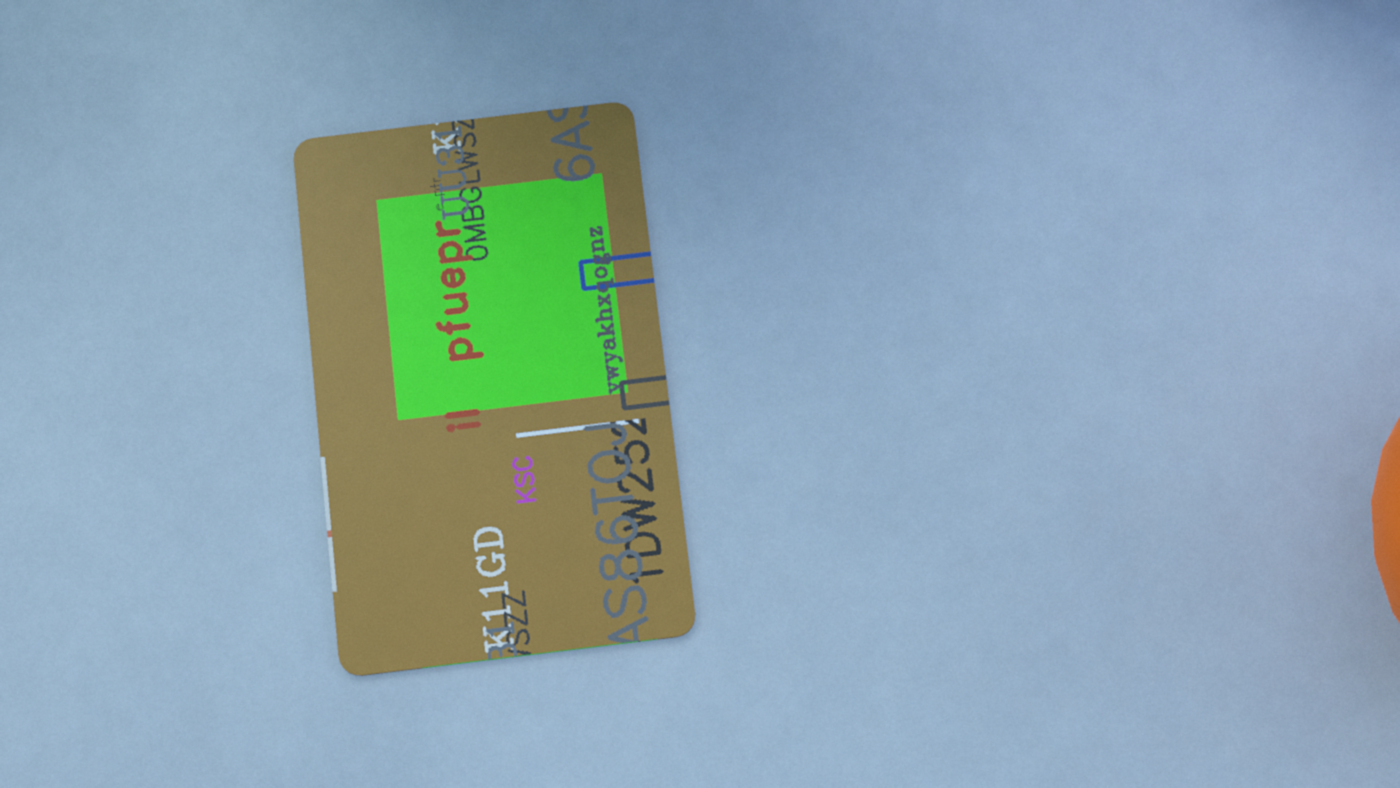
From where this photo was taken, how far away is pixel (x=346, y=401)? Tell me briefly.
Somewhere near 44.0 centimetres.
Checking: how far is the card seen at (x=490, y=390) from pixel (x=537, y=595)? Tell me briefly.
Best guess: 3.3 centimetres.
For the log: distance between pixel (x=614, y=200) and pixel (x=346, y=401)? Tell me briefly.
roughly 5.2 centimetres
